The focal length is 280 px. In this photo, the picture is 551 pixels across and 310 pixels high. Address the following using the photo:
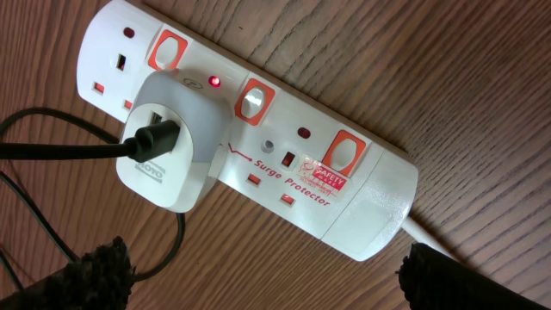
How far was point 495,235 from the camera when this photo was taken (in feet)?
0.536

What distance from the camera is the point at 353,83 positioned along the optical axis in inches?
6.06

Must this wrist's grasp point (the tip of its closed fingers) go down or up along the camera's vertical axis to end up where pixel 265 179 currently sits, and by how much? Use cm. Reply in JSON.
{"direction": "up", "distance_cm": 2.0}

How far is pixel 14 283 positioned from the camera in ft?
0.993

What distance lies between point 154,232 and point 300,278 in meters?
0.125

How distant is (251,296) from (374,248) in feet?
0.404

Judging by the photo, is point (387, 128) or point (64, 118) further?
point (64, 118)

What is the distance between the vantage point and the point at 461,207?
0.162 meters

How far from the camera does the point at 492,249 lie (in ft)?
0.546

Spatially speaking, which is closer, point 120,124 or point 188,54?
point 188,54

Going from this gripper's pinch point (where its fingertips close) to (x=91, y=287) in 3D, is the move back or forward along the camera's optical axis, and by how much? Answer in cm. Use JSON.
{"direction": "back", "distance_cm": 2.2}

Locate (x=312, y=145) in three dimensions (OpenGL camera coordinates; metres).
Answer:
(0.021, 0.004, -0.145)

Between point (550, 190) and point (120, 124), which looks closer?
point (550, 190)

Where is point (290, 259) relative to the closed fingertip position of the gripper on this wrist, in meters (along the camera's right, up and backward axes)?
(0.013, -0.044, -0.112)

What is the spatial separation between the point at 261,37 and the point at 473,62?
11.0 cm

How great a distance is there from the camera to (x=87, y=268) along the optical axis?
0.071 metres

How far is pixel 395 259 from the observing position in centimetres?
18.5

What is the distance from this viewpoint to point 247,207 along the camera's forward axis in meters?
0.200

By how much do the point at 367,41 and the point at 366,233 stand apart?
0.103 metres

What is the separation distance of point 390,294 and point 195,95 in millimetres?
186

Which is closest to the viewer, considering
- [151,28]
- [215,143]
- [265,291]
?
[215,143]

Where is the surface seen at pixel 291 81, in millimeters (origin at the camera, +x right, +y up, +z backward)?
(11, 42, -162)

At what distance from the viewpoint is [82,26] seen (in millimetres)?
182

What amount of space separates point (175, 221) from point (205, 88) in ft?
0.422

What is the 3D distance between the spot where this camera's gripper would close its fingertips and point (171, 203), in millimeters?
66

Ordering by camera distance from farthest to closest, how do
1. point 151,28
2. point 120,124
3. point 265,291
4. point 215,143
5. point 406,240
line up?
1. point 265,291
2. point 120,124
3. point 406,240
4. point 151,28
5. point 215,143

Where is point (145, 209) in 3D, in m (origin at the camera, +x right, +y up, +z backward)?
(-0.103, -0.045, -0.225)
